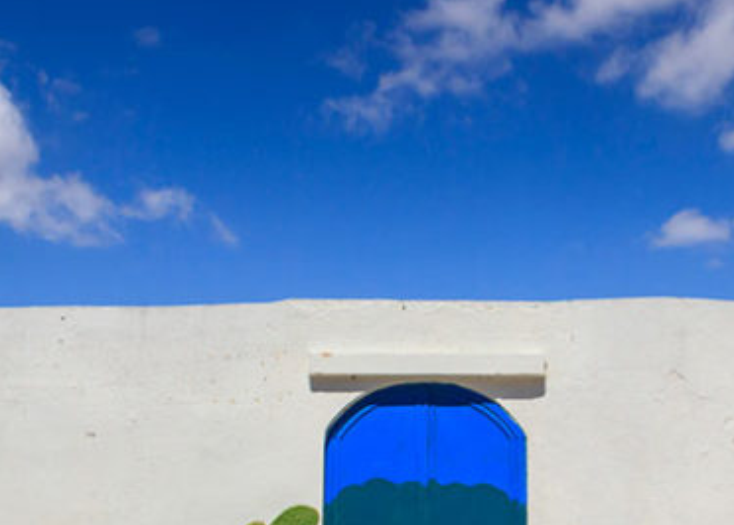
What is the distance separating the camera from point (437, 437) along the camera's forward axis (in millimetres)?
6089

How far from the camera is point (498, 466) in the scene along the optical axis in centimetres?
603

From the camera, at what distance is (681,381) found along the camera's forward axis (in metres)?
6.00

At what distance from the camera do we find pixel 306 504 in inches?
237

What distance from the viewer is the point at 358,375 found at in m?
6.10

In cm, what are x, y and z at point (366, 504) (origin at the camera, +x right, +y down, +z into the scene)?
(0, 133, 605)

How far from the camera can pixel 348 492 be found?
6063 mm

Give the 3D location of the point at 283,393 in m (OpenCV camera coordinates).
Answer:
(-0.46, 0.73, 6.17)

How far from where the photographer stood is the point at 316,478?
19.8ft

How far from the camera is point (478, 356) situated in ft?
19.9

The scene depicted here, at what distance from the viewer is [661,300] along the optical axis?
612 cm
